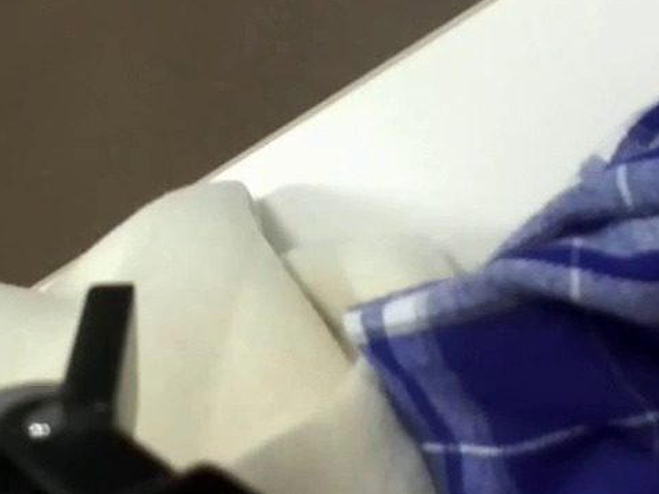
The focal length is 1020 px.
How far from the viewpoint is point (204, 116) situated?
1666 millimetres

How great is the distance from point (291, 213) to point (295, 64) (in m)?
1.28

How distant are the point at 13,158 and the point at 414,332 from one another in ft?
6.41

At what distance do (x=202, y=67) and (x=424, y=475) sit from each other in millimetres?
1549

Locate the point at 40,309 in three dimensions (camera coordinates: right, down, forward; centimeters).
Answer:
(-8.6, 1.9, 29.5)

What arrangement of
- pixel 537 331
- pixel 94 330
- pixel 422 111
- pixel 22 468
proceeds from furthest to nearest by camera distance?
1. pixel 422 111
2. pixel 537 331
3. pixel 94 330
4. pixel 22 468

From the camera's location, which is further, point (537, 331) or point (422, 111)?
point (422, 111)

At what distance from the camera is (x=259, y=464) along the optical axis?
17.8 centimetres

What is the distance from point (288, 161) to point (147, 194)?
1.48 meters

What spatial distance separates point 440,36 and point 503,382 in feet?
0.40

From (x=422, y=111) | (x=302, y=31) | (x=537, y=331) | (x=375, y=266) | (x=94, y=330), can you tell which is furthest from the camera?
(x=302, y=31)

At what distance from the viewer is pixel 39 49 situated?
1.97 m

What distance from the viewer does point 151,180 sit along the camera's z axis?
174.4 centimetres

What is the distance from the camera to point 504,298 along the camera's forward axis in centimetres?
17.0

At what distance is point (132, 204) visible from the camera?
5.812 ft

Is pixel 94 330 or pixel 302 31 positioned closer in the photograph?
pixel 94 330

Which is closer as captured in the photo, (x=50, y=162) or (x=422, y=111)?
(x=422, y=111)

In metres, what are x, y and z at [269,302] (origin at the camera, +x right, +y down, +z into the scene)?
(-0.015, 0.013, 0.241)

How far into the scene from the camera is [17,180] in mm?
1998

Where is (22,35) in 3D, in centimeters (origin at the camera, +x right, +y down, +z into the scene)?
(-62.6, -43.3, 200.4)

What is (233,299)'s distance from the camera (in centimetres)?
24.1

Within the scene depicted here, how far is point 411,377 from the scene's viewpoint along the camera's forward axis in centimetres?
18.1

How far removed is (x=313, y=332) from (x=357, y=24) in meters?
1.29
